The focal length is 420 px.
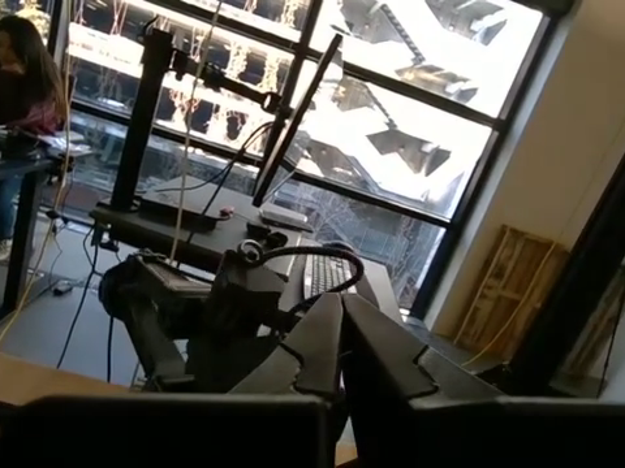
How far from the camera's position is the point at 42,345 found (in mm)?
1784

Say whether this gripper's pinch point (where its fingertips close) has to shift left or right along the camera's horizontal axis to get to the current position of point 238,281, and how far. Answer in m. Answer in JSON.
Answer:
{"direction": "left", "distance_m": 0.073}

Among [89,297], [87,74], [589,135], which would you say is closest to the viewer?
[89,297]

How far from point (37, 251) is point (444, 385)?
235.5 cm

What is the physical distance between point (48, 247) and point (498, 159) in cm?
329.2

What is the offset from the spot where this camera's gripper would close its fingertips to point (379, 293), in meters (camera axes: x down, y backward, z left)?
(0.149, -1.095, -0.183)

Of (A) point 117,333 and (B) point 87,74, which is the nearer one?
(A) point 117,333

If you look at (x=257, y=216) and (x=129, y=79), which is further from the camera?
(x=129, y=79)

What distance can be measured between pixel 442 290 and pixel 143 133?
307.2cm

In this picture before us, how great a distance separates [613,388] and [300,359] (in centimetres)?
417.5

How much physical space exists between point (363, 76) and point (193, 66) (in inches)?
100.44

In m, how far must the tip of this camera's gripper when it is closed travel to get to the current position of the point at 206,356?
0.32

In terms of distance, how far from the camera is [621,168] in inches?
16.59

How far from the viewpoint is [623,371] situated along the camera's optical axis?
329.8cm

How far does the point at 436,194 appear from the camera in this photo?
3536mm

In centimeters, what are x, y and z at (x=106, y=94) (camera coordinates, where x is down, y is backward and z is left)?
(-100.4, -296.7, 148.3)

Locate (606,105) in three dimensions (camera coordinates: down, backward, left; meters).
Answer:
(-0.940, -3.145, -2.151)

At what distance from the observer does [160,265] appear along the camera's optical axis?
57.3cm

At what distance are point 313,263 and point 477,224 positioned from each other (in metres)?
2.53

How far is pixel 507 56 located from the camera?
10.800ft

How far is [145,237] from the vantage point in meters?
0.90

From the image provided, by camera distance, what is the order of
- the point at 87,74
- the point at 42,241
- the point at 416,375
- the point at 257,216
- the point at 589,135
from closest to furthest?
the point at 416,375 → the point at 257,216 → the point at 42,241 → the point at 87,74 → the point at 589,135

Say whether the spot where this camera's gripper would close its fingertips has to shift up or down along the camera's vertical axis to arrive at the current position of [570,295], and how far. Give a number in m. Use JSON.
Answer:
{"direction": "down", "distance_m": 0.044}

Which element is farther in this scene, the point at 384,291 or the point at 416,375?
the point at 384,291

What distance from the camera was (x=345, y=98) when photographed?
3.26 meters

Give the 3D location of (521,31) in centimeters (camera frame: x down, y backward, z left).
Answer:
(-154.0, -325.0, -158.8)

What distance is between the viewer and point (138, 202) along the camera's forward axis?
3.224 ft
